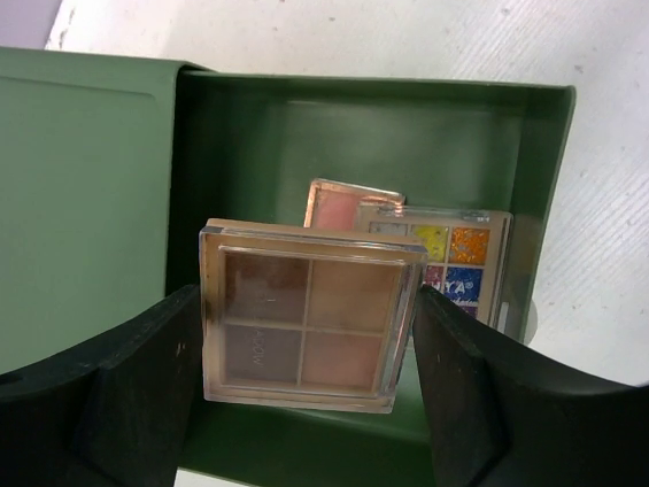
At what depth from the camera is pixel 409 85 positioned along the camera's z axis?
0.171m

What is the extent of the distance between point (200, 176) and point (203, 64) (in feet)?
0.680

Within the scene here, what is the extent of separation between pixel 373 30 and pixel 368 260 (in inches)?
10.74

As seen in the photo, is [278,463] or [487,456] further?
[278,463]

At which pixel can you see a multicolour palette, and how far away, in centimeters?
(460, 255), 20.8 centimeters

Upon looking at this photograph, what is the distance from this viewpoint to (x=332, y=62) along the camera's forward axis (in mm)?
361

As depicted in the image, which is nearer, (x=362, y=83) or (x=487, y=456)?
(x=487, y=456)

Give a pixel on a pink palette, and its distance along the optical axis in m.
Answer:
(345, 200), 0.216 m

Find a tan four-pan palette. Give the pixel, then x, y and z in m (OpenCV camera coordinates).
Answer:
[303, 314], at (-0.007, 0.022, 0.143)

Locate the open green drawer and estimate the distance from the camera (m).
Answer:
[356, 134], 0.216 m

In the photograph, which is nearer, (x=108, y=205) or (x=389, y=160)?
(x=108, y=205)

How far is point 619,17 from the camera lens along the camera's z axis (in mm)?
294

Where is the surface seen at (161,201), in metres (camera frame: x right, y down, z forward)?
(-0.064, -0.016, 0.176)

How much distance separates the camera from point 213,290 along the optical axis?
0.140 meters

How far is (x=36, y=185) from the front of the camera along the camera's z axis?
0.644 ft

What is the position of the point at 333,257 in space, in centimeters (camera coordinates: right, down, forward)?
(0.3, 0.4, 13.4)

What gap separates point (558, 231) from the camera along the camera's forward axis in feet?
1.081

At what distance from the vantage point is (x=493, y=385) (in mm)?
73

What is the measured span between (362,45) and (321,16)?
0.138ft

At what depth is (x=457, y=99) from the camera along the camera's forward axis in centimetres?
19.2
